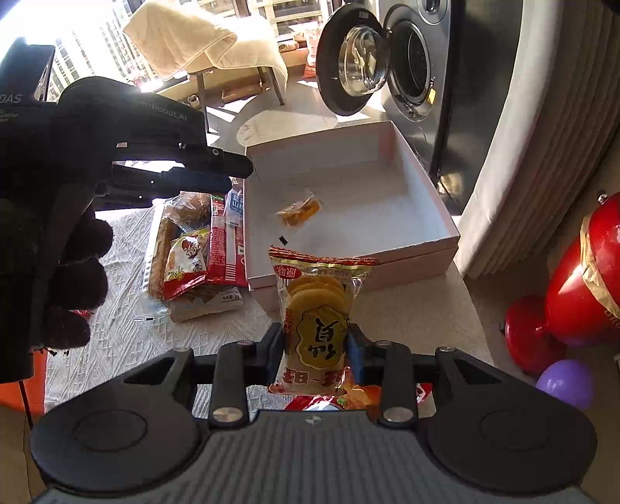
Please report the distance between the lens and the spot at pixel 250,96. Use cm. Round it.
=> 165 cm, roughly.
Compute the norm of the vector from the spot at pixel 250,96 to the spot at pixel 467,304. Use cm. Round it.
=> It's about 188 cm.
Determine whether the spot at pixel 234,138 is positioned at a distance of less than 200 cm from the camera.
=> yes
